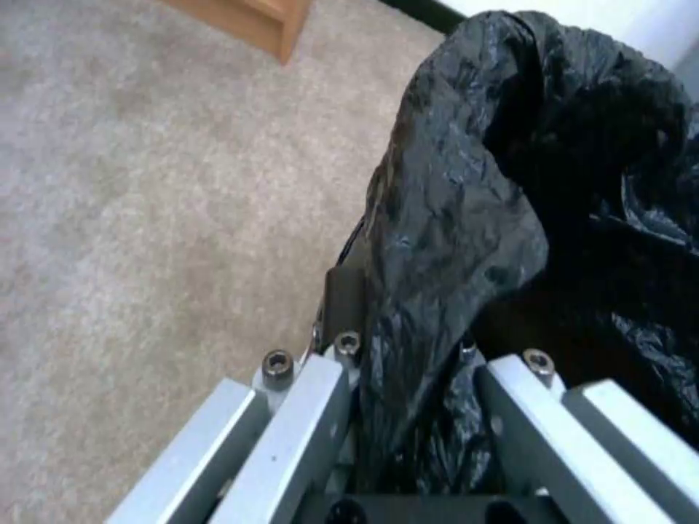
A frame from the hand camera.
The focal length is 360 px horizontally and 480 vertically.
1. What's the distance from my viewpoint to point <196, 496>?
Approximately 0.068 metres.
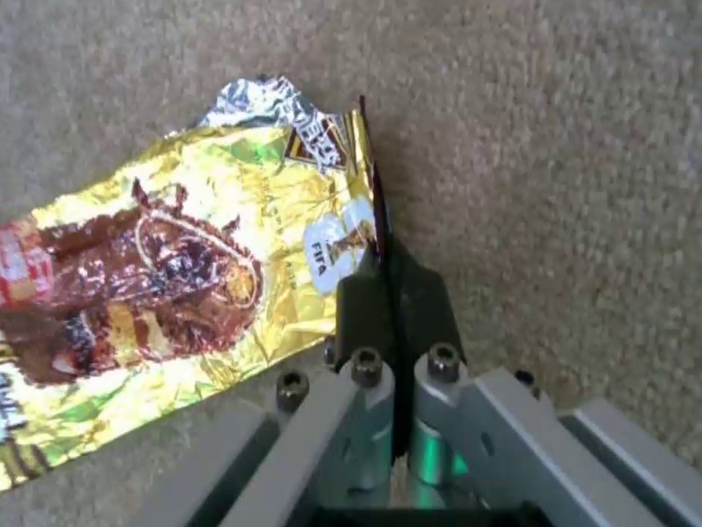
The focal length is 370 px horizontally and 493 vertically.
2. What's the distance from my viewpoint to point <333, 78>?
Approximately 0.133 metres.
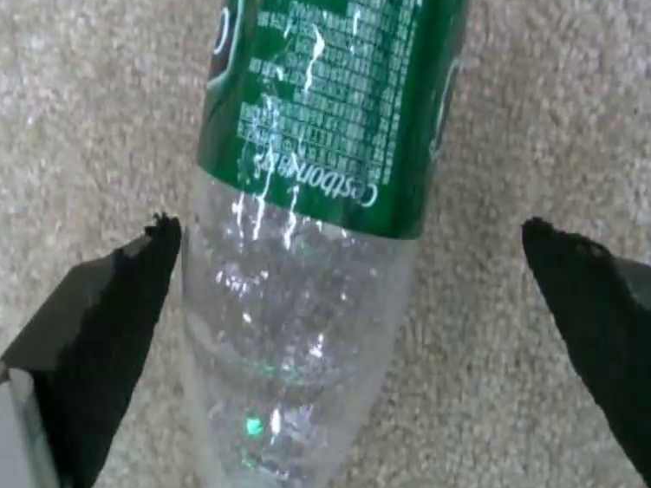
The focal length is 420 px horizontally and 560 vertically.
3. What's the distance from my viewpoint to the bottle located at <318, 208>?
Approximately 0.089 metres.
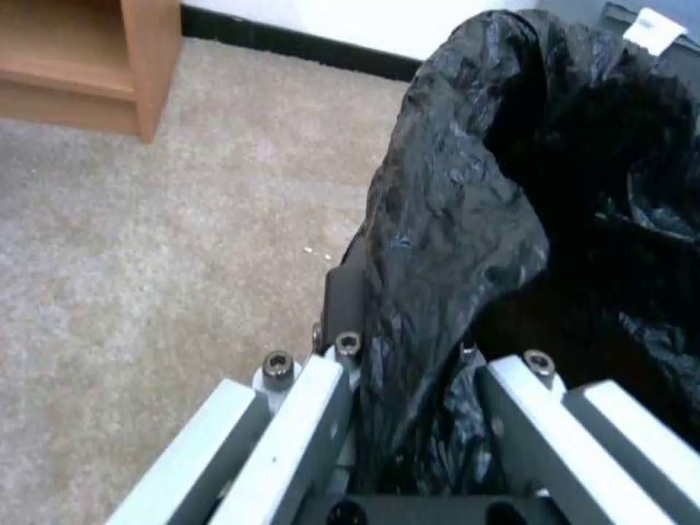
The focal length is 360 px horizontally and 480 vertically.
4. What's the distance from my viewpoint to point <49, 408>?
Approximately 0.348 metres.
